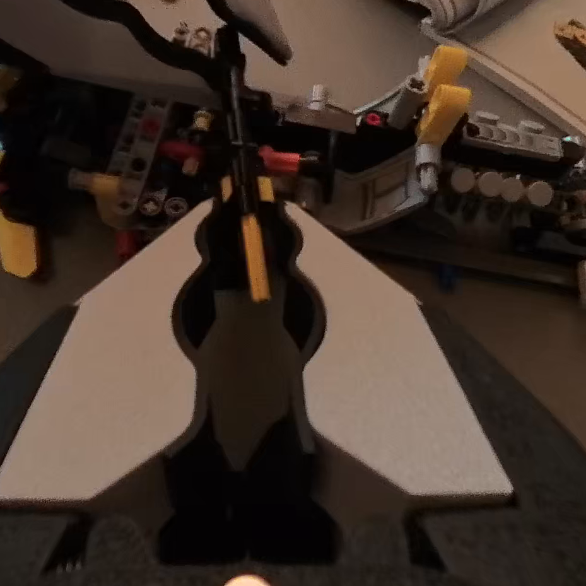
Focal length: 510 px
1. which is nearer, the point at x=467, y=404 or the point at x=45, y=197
point at x=467, y=404
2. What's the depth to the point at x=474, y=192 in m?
0.167
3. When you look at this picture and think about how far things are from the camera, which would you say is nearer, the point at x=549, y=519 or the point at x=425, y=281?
point at x=549, y=519
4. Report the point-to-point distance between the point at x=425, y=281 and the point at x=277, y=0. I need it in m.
0.160
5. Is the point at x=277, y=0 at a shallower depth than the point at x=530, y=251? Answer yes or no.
no
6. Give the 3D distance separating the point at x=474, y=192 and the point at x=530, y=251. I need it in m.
0.039
